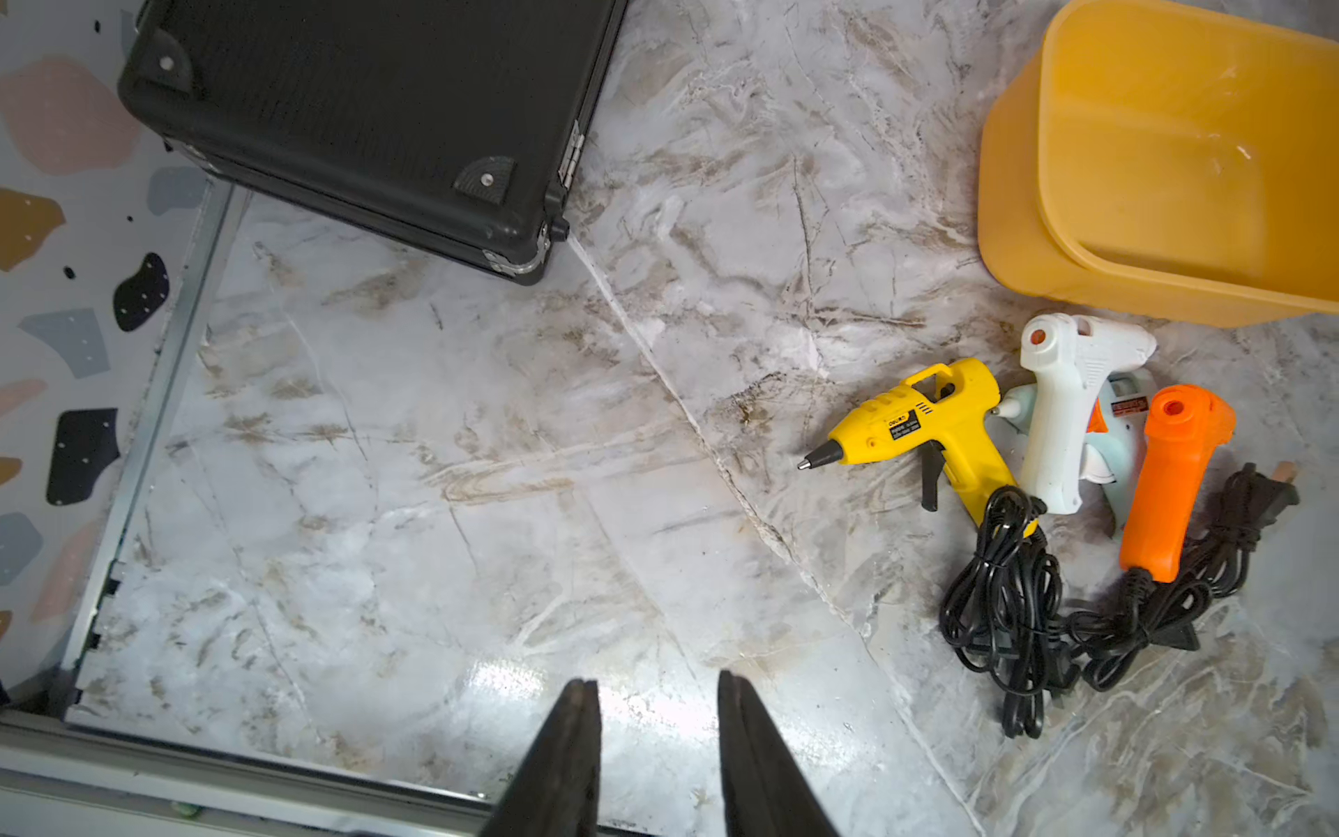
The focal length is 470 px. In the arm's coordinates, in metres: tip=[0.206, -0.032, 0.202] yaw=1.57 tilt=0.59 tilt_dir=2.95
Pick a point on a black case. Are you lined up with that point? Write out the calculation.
Black case: pixel (402, 114)
Where the gripper would land: (621, 561)
Offset right in the picture ≈ -0.114 m
Offset up in the picture ≈ 0.218 m
Picture right, in the arm's axes = (cos(yaw), sin(yaw)) = (cos(1.57), sin(1.57)) = (0.001, 1.000)
Picture up, in the arm's axes = (-sin(yaw), cos(yaw)) = (-1.000, 0.001)
Move = offset right × picture right + offset up × picture up = -0.114 × (0.001, 1.000) + 0.218 × (-1.000, 0.001) = (-0.218, -0.114) m
New position = tip + move = (0.206, -0.032) + (-0.218, -0.114) = (-0.012, -0.146) m
Distance to move = √((-0.218)² + (-0.114)²) = 0.246 m
Lined up (within 0.02 m)? 0.246 ≥ 0.02, so no
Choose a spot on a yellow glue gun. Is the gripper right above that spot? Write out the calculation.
Yellow glue gun: pixel (899, 423)
Where the gripper would land: (621, 561)
Offset right in the picture ≈ 0.166 m
Offset up in the picture ≈ 0.078 m
Picture right, in the arm's axes = (cos(yaw), sin(yaw)) = (cos(1.57), sin(1.57)) = (0.001, 1.000)
Picture up, in the arm's axes = (-sin(yaw), cos(yaw)) = (-1.000, 0.001)
Move = offset right × picture right + offset up × picture up = 0.166 × (0.001, 1.000) + 0.078 × (-1.000, 0.001) = (-0.078, 0.166) m
New position = tip + move = (0.206, -0.032) + (-0.078, 0.166) = (0.128, 0.134) m
Distance to move = √((-0.078)² + 0.166²) = 0.183 m
Lined up (within 0.02 m)? 0.183 ≥ 0.02, so no
